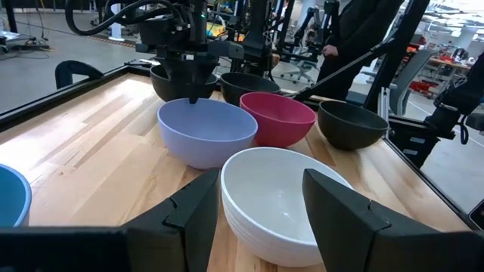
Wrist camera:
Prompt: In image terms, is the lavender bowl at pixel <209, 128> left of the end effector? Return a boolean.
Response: true

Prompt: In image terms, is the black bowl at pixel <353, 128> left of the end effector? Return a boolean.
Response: false

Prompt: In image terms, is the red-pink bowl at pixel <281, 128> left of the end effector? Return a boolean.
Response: false

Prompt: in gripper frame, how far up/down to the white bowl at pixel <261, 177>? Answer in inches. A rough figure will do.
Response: The up/down move of the end effector in its own frame that lines it up with the white bowl at pixel <261, 177> is 4 inches down.

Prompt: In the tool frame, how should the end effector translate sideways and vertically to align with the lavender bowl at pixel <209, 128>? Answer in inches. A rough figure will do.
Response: You'd move 3 inches to the left and 3 inches down.

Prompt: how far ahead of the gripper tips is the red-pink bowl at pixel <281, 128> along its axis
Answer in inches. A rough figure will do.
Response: About 12 inches along the axis.

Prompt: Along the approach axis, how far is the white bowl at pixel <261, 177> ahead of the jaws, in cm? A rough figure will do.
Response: 19 centimeters.

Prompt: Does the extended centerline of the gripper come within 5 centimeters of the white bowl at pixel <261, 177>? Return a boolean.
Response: false

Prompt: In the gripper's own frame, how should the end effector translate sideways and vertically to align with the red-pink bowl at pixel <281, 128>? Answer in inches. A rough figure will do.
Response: In gripper coordinates, pointing the fingers straight at the red-pink bowl at pixel <281, 128> calls for a shift of 2 inches to the right and 3 inches down.

